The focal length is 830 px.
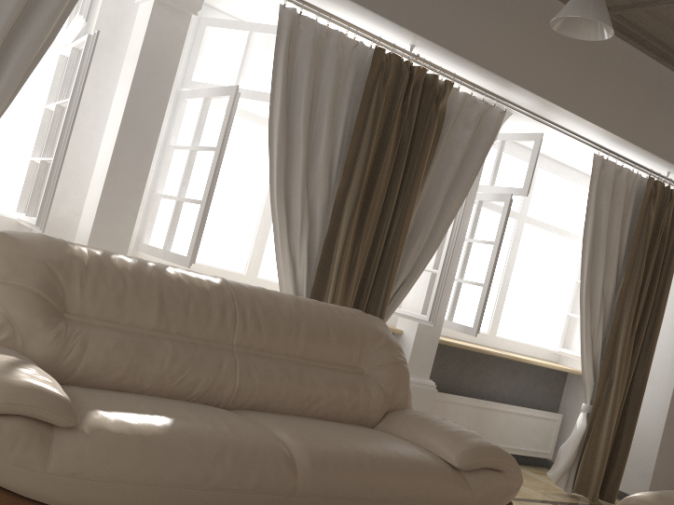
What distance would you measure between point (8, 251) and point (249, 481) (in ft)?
3.60

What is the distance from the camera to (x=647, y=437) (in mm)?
5829

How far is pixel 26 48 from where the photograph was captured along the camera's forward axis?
129 inches

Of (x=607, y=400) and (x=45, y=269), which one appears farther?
(x=607, y=400)

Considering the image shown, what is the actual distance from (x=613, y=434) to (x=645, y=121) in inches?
83.4

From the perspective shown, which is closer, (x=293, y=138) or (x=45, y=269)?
(x=45, y=269)

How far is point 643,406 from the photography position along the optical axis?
5.90 metres

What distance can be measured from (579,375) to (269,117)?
365 cm

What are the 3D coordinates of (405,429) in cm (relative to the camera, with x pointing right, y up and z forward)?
(27, -71, 331)

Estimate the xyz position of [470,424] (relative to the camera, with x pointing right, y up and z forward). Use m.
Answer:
(0.93, -1.20, 5.80)

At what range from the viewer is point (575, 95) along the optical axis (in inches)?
191

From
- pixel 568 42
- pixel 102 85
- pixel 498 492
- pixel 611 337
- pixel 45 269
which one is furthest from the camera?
pixel 611 337

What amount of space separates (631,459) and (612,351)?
94 cm

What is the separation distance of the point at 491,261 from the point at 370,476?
103 inches

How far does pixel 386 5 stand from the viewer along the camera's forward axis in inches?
158

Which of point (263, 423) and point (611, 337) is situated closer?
point (263, 423)

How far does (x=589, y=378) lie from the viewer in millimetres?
5516

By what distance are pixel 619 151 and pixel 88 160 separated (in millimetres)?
3397

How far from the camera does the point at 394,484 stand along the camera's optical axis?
9.22 ft

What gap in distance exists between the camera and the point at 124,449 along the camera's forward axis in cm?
227

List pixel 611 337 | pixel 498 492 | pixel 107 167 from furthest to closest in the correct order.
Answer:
1. pixel 611 337
2. pixel 107 167
3. pixel 498 492

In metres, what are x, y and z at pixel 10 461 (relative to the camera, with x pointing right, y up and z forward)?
(-0.82, -0.52, 2.07)

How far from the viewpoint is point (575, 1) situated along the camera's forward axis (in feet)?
6.98
